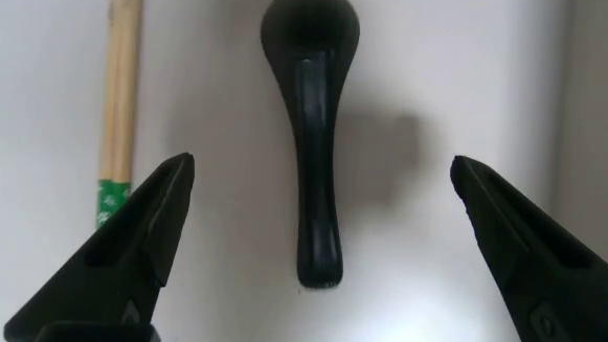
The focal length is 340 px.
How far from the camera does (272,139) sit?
0.563 feet

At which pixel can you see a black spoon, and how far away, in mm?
[314,142], 155 mm

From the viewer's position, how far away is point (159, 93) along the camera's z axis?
0.549 feet

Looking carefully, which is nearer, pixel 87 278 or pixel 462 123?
pixel 87 278

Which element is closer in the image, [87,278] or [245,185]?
[87,278]

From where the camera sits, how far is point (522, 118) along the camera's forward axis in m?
0.175

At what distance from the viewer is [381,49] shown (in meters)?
0.170

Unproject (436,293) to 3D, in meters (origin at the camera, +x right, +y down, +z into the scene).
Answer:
(0.070, 0.065, 0.179)

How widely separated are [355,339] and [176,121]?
0.478 ft

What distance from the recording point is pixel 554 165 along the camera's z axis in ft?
0.566

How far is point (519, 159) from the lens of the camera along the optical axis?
17.7 centimetres

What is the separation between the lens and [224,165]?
0.172 meters

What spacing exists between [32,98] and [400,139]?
18.2cm

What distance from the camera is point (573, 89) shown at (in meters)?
0.163

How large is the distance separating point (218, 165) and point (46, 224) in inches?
3.60

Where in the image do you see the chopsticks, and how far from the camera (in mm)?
[121, 100], 161 mm

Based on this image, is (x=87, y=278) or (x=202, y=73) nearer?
(x=87, y=278)

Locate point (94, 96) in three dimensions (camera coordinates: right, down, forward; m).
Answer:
(-0.103, -0.036, 0.164)

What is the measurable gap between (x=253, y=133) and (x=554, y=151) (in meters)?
0.152
